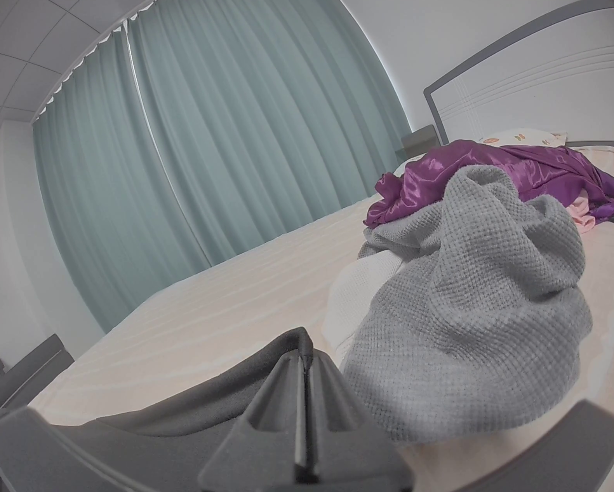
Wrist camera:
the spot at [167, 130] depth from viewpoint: 44 inches.
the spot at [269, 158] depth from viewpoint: 48 inches.
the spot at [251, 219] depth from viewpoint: 51 inches.
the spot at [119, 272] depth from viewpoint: 52 inches.
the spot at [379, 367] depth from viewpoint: 4 inches.
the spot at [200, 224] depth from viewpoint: 50 inches.
